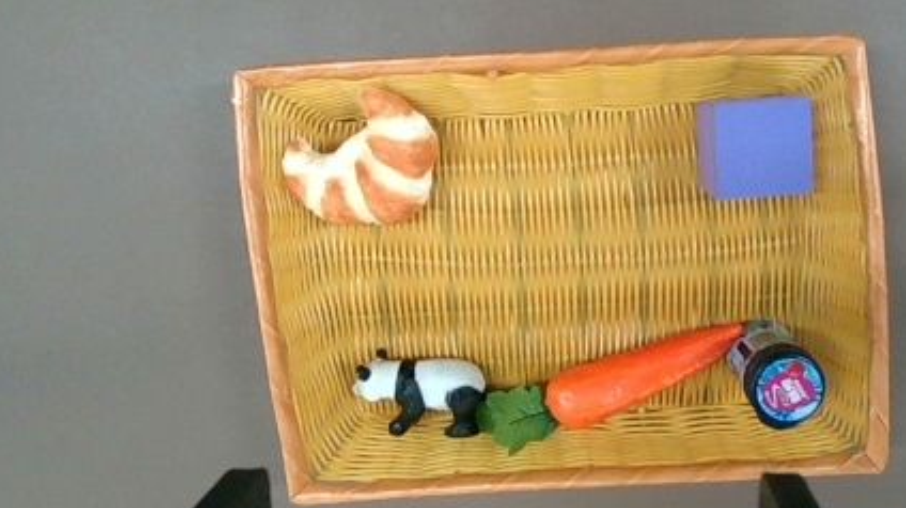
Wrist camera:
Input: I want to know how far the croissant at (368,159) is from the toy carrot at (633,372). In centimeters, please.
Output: 22.8 centimeters
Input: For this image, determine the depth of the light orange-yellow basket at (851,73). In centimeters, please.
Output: 51.9 centimeters
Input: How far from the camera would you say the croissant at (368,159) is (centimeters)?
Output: 53.1 centimeters
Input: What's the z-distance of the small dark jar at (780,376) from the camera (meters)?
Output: 0.508 meters
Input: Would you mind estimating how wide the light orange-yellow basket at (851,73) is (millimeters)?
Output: 280 millimeters
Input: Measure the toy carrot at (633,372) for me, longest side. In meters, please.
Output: 0.178 meters
